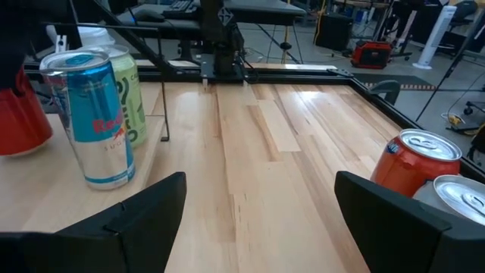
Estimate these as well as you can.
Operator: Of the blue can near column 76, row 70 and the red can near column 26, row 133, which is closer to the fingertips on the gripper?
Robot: blue can
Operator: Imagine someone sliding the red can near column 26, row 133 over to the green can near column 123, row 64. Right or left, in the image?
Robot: right
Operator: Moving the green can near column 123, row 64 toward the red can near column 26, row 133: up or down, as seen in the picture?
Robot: down
